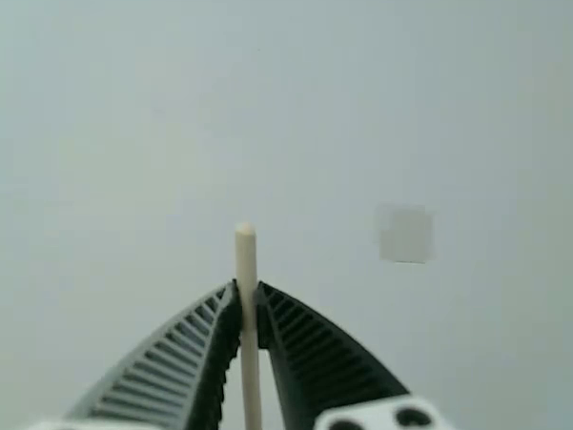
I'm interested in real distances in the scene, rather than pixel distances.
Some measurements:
How far is the point at (x=435, y=273) from the point at (x=232, y=412)?

It's about 10 inches.

How far is the point at (x=41, y=391) from the point at (x=197, y=225)?

It's about 8 inches.

How far is the point at (x=374, y=339) from the point at (x=209, y=156)?

It's about 10 inches.

Find the distance between the point at (x=487, y=59) and the camera.

I'd estimate 18 inches.

Tell me the distance between the camera and the point at (x=41, y=391).

Looks like 16 inches.

distance from camera to the point at (x=197, y=225)?

Maybe 17 inches.

Check whether the distance from the camera to the point at (x=435, y=273) is below 33 inches.

Yep.

Find the distance between the point at (x=232, y=412) and the camera.

I'd say 17 inches.

